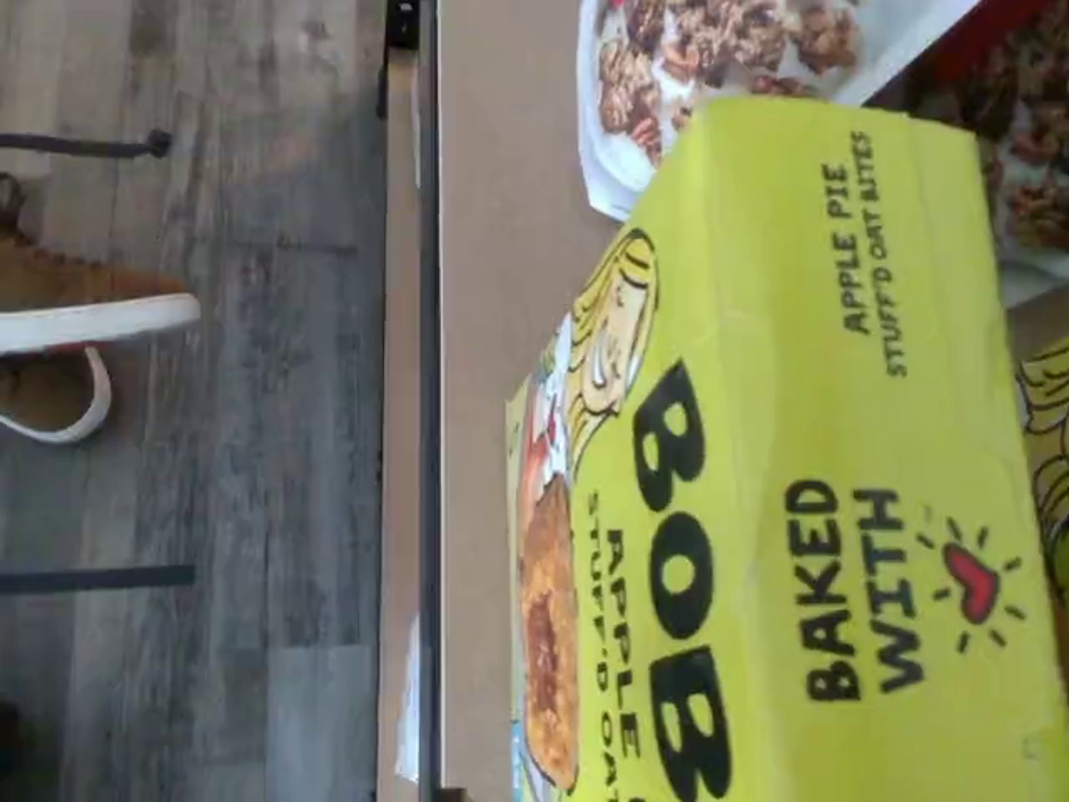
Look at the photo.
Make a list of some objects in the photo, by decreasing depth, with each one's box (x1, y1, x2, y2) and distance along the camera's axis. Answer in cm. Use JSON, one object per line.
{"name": "brown shoe", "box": [0, 348, 112, 444], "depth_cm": 93.7}
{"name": "brown shoe", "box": [0, 231, 200, 354], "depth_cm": 85.7}
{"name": "white snack bag", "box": [576, 0, 979, 219], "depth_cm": 27.9}
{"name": "yellow snack box", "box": [506, 99, 1069, 802], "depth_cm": 13.5}

